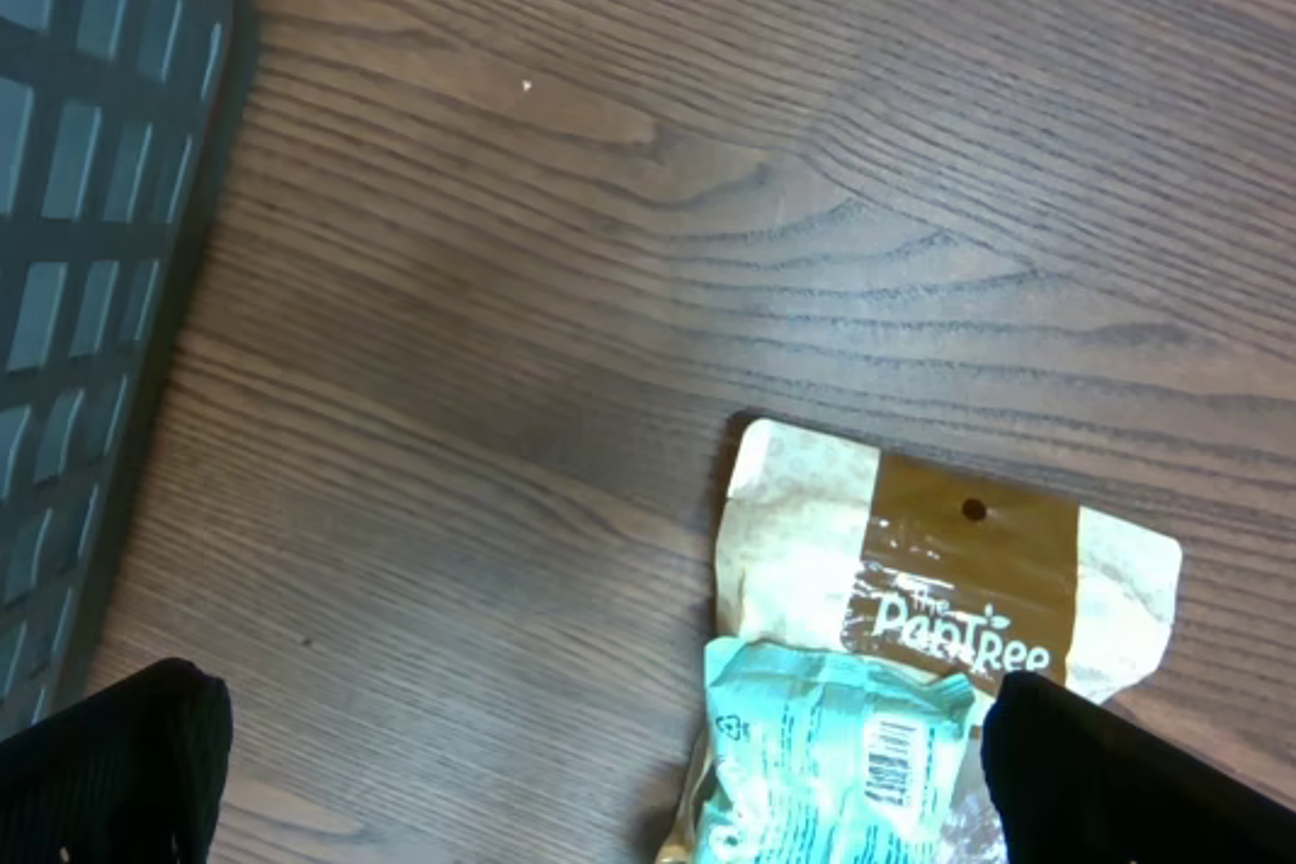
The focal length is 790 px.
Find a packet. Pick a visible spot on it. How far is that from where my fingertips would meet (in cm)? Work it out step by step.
Where the fingertips would meet: at (587, 708), depth ≈ 9.5 cm
Packet: at (838, 734), depth ≈ 23.5 cm
Forward = object depth - fingertip depth = 23.5 - 9.5 = 14.0 cm
Right of the fingertips ≈ 7.4 cm
Down from the fingertips ≈ 5.8 cm
Total distance = sqrt(forward^2 + right^2 + down^2) = sqrt(14.0^2 + 7.4^2 + 5.8^2) = 16.9 cm
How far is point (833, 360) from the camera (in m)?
0.27
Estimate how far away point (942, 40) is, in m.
0.25
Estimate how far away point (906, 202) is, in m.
0.26
